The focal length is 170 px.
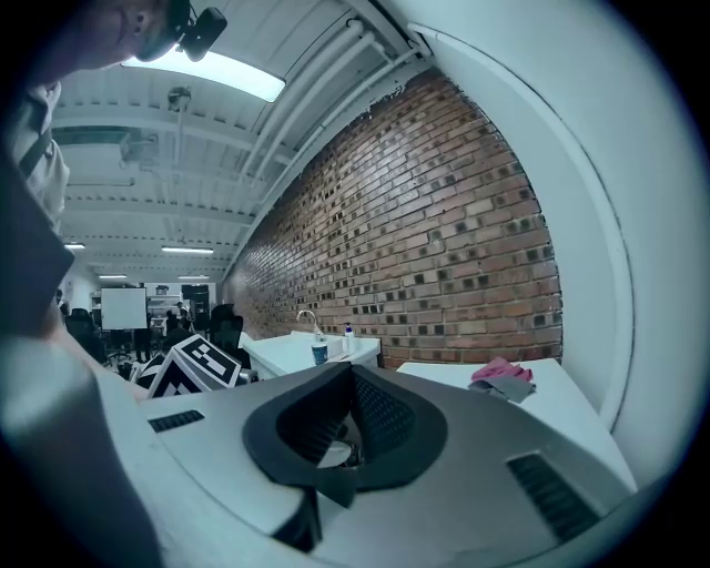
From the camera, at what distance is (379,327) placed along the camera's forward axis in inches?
35.61

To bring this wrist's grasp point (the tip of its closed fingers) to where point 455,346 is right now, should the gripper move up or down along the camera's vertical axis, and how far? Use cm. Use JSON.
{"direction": "down", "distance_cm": 22.7}

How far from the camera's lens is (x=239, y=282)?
3.248 metres

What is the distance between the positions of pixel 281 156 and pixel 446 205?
1.816 m

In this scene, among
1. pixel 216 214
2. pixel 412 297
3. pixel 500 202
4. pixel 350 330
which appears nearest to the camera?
pixel 500 202

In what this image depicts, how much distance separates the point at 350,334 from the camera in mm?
881

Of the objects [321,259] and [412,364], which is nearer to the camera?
[412,364]

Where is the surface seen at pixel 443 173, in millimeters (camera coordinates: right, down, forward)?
(412, -514, 656)

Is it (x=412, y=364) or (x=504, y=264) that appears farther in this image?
(x=412, y=364)

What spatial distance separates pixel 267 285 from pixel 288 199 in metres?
1.089

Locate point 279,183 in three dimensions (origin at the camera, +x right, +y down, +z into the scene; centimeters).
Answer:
(-88.4, -114.6, 167.4)

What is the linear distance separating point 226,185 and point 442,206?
8.827 feet

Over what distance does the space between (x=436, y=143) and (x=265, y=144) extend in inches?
66.73

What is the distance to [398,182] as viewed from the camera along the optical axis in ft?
2.667

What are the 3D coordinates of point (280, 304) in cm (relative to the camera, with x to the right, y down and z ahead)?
(-83.2, 24.1, 174.8)

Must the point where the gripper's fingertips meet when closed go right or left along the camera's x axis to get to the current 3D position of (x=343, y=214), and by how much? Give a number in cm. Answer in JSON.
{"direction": "left", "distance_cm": 7.6}

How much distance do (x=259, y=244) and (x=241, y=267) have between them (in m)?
1.247

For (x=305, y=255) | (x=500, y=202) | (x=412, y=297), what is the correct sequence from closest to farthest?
1. (x=500, y=202)
2. (x=412, y=297)
3. (x=305, y=255)

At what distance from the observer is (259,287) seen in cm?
226.5

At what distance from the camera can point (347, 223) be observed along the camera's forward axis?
1.063 metres

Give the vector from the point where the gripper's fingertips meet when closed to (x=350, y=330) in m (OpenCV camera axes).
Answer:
(-0.024, 0.209, 0.798)

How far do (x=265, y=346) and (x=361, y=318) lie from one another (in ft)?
2.443

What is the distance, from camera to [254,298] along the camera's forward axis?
2428 millimetres

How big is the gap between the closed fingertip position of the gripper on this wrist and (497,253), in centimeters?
72.3

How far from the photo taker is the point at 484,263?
57.1cm

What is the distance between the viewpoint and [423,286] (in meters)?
0.749

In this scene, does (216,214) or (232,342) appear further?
(216,214)
